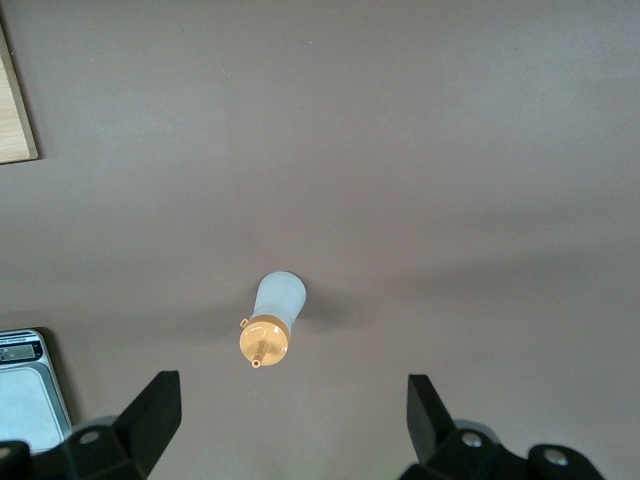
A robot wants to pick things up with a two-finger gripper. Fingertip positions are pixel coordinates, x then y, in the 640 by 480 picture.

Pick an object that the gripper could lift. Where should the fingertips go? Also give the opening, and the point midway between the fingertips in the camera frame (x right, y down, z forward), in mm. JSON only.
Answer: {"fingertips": [[250, 306], [284, 368]], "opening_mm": 82, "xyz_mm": [-61, 107, 430]}

